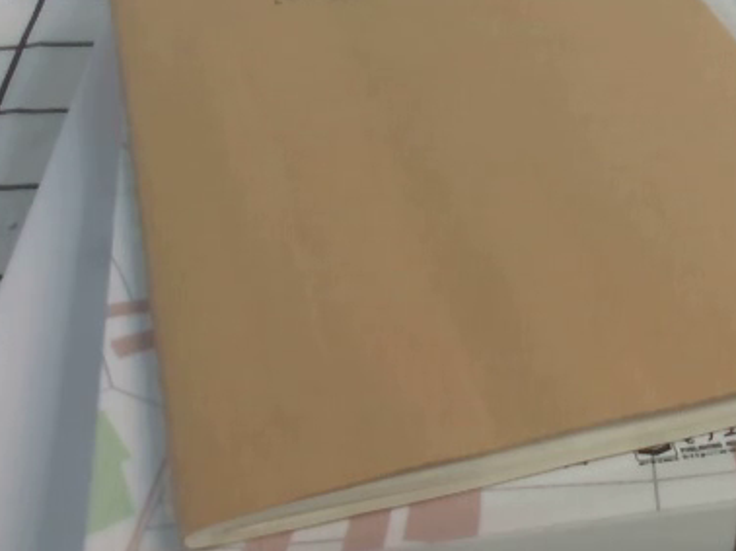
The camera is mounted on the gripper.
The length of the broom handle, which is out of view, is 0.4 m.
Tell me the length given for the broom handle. The broom handle is given as 0.4 m long.
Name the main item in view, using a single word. Notebook
0.41 m: is the tan notebook located at (x=507, y=160) farther than that from the camera? (Y/N) N
The spot at pixel (x=14, y=108) or the spot at pixel (x=446, y=499): which one is farther away from the camera? spot at pixel (x=14, y=108)
Depth estimate for the spot at pixel (x=657, y=394), please. Report lengths in m. Digits only. 0.225
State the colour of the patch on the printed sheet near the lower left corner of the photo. The patch is light green.
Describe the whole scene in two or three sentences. A notebook with a plain tan cover fills most of the view, with its pale page edges showing along the bottom. It rests on a printed sheet with thin lines and reddish and green shapes, and some black printed text and a small logo show at the lower right. A white or pale grey strip runs along the left, beside a light surface with dark grid lines.
